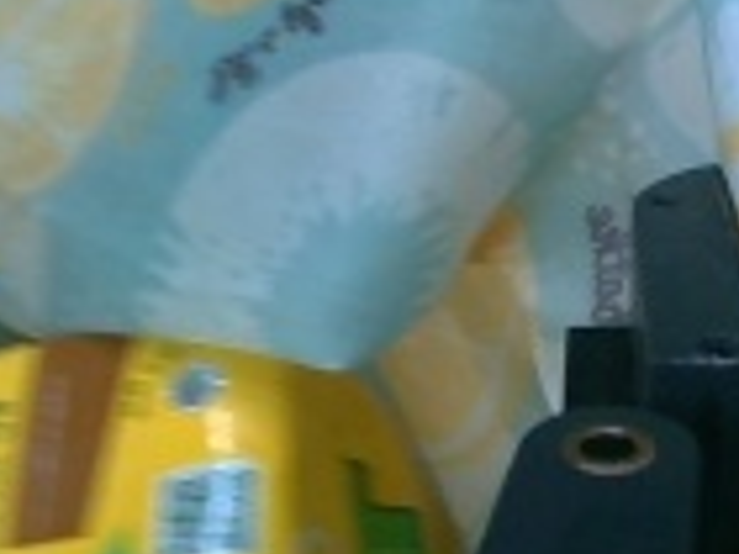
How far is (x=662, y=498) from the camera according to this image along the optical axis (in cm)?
6.5

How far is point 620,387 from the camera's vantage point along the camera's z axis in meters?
0.088

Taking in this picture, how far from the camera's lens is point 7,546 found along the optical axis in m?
0.127

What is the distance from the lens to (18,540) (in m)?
0.127

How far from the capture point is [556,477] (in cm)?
6.9
